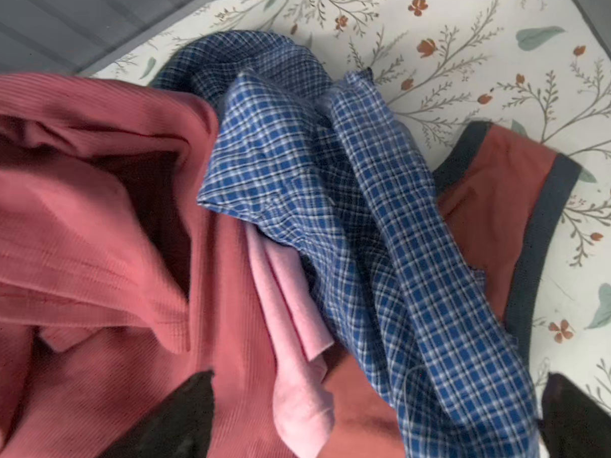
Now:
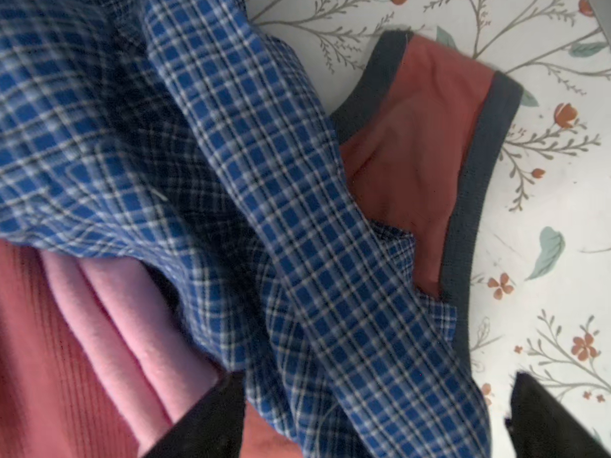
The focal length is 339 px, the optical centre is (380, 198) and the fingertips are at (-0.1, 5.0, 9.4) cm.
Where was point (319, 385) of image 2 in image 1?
[407, 347]
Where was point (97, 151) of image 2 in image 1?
[307, 172]
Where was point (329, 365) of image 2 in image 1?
[420, 324]
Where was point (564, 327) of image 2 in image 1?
out of view
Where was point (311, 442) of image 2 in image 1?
[400, 382]
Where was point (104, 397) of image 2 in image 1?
[266, 331]
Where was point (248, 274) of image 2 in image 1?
[367, 267]
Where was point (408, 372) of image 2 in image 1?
[473, 341]
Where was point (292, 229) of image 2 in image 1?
[405, 229]
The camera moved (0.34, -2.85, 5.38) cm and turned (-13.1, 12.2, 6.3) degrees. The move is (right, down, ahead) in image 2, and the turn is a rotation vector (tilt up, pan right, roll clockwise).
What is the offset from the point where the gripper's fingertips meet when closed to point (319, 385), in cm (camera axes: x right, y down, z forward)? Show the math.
In image 1: (407, 347)
Lens distortion: small
Corrected for the turn = (407, 347) rotated by (13.1, -12.2, -6.3) degrees = (346, 262)
Disparity in y = 262 - 385 = -123 px
Pixels from centre = 262 - 198 = 64 px
Depth = (focal length × move down - pixels from centre × move ahead) / disparity = (339 × (-2.85) - 64 × 5.38) / (-123) = (-966.15 - 344.32) / (-123) = -1310.47 / (-123) = 10.7 cm
Right of the camera ≈ -1.9 cm
Down from the camera ≈ 5.5 cm
Offset = (right, down, depth) - fingertips = (-1.9, 5.5, 10.7) - (-0.1, 5.0, 9.4) = (-1.8, 0.5, 1.3) cm
Between the fingers? maybe
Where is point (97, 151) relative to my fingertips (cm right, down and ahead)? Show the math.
In image 1: (307, 172)
Lens distortion: small
Corrected for the turn = (307, 172) rotated by (13.1, -12.2, -6.3) degrees = (214, 100)
Disparity in x = 214 - 97 = 117 px
Pixels from centre = 214 - 380 = -166 px
Depth = (focal length × move right - pixels from centre × move ahead) / disparity = (339 × 0.34 - (-166) × 5.38) / 117 = (115.26 - (-893.08)) / 117 = 1008.34 / 117 = 8.6 cm
Right of the camera = (x - centre x) × depth / focal length = (97 - 380) × 8.6 / 339 = -7.2 cm
Down from the camera = (y - centre y) × depth / focal length = (151 - 198) × 8.6 / 339 = -1.2 cm
Offset = (right, down, depth) - fingertips = (-7.2, -1.2, 8.6) - (-0.1, 5.0, 9.4) = (-7.1, -6.2, -0.8) cm
Between the fingers? no
